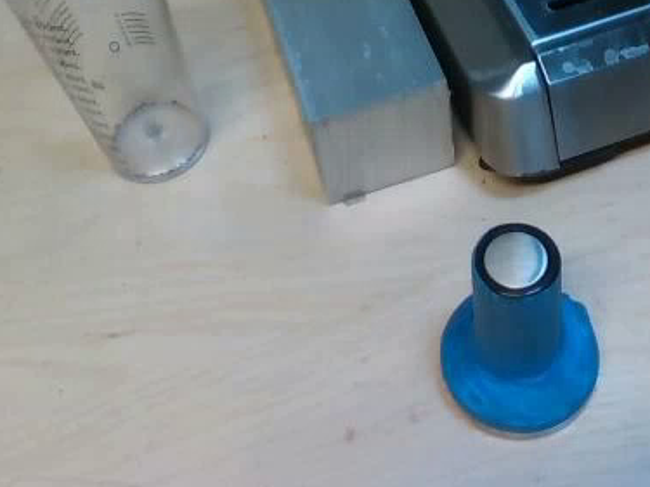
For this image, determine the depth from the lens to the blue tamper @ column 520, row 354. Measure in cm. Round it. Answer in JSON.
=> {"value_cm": 31}
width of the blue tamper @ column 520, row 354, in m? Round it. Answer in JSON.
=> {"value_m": 0.05}
